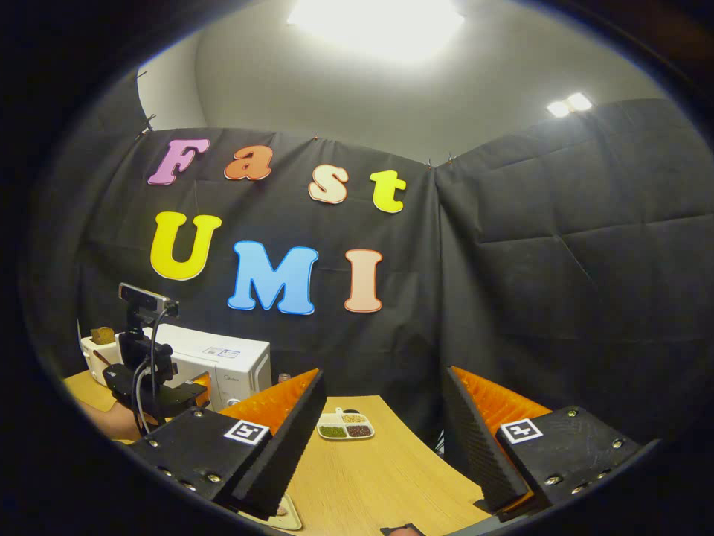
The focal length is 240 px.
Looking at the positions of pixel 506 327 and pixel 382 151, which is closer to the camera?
pixel 506 327

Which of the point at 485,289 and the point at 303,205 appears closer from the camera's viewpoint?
the point at 485,289

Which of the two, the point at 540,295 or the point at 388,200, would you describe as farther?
the point at 388,200

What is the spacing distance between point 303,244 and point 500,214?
0.788 meters

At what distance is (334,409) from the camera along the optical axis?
71.6cm

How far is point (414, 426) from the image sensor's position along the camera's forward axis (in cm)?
94.0

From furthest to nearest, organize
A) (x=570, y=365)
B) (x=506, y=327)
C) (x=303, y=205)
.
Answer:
(x=303, y=205)
(x=506, y=327)
(x=570, y=365)

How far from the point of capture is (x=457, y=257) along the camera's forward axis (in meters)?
0.922

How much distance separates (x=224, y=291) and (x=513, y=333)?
109.0 cm

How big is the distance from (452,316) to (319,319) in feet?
1.774

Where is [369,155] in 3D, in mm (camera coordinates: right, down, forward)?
(50, -676, 1142)

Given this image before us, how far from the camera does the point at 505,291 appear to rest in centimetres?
67.8

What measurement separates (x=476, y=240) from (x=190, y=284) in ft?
3.835

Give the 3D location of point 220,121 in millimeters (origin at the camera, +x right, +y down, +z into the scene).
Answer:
(-1027, -1183, 1198)

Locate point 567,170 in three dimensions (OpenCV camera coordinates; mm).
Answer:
(646, -361, 470)

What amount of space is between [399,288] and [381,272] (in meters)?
0.118

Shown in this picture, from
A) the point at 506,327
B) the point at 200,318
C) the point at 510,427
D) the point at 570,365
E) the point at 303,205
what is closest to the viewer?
the point at 510,427

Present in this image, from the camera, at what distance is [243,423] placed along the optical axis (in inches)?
2.72

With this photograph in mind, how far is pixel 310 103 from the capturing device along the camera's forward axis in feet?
4.522

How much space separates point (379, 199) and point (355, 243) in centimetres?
28.0

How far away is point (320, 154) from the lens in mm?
1077

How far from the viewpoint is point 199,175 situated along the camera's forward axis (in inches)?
34.32

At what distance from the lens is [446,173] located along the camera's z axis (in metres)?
1.067
